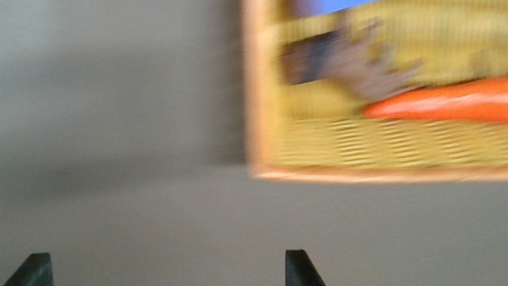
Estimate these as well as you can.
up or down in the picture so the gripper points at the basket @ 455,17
That's a move up.
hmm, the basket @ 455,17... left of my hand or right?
Right, judging by the image.
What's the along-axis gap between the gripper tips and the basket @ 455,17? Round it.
19 centimetres in the pointing direction.
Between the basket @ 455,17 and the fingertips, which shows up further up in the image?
The basket @ 455,17 is further up in the image.
